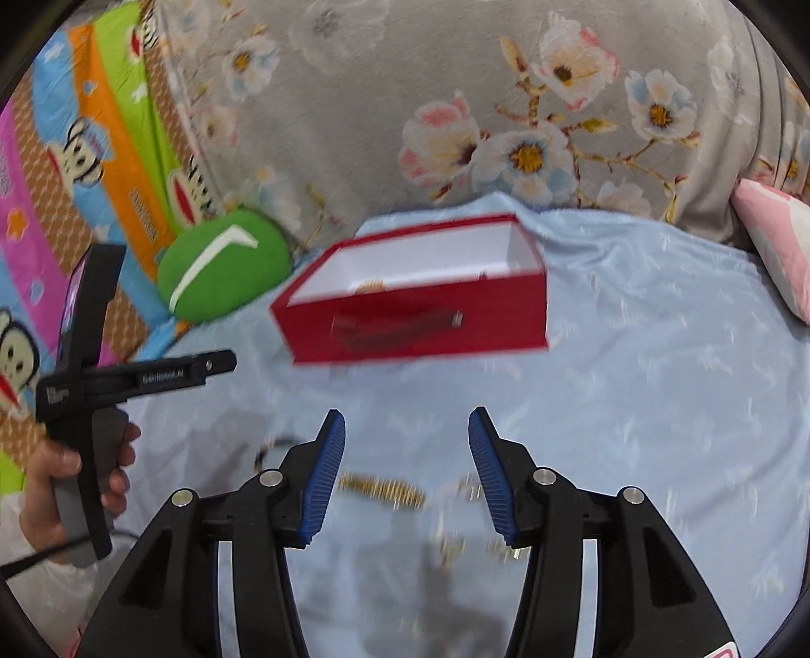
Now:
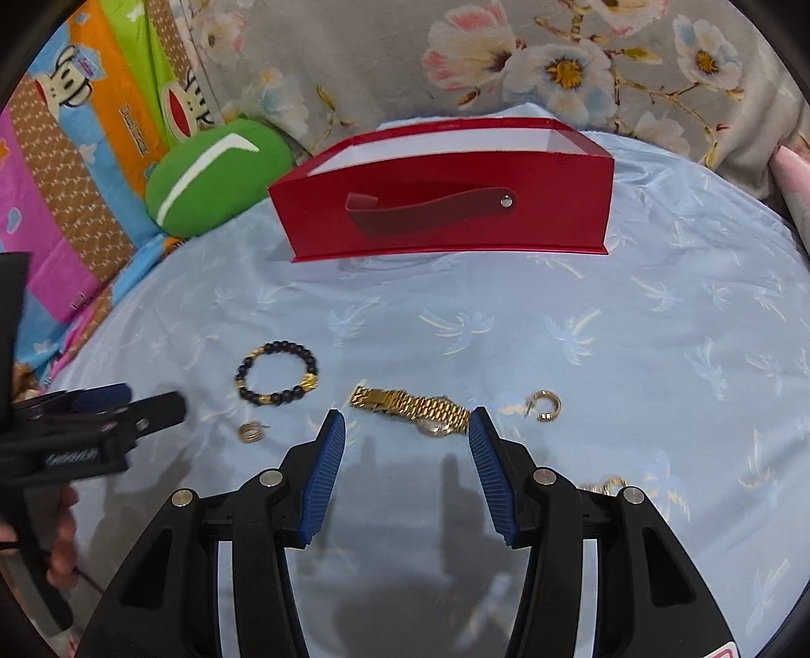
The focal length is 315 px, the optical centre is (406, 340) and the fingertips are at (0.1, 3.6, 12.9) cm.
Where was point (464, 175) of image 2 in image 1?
[424, 301]
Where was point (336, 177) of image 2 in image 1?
[323, 303]
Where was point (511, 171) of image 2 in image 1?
[460, 296]
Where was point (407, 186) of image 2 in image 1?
[379, 311]
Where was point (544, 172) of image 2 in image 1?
[488, 293]
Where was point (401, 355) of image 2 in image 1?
[376, 451]
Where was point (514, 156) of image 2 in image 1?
[462, 284]
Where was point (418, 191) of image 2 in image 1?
[387, 315]
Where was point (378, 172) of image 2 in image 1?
[355, 301]
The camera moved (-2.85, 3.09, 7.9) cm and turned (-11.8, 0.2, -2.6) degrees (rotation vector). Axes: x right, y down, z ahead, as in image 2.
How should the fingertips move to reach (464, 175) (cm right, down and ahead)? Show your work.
Same point in image 1: (424, 301)
Lens distortion: too large to triangulate
Depth ~ 22.7 cm
Right of the camera ~ 4.7 cm
Down from the camera ~ -13.3 cm
From the fingertips = (right, down, depth) - fingertips = (4.7, -13.3, 22.7) - (0.1, 3.6, 12.9) = (4.6, -16.9, 9.8) cm
Between the fingers? no
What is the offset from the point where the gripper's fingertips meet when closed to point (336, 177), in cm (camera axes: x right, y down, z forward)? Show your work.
Same point in image 1: (323, 303)
Lens distortion: too large to triangulate
Depth ~ 24.7 cm
Right of the camera ~ -6.2 cm
Down from the camera ~ -14.4 cm
From the fingertips = (right, down, depth) - fingertips = (-6.2, -14.4, 24.7) - (0.1, 3.6, 12.9) = (-6.3, -18.0, 11.8) cm
Between the fingers? no
